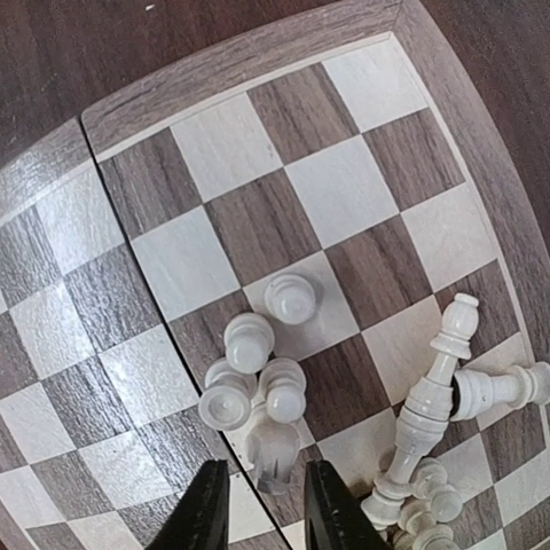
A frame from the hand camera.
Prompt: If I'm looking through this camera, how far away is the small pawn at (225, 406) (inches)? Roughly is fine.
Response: Approx. 4 in.

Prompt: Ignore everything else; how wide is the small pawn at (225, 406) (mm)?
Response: Approx. 12 mm.

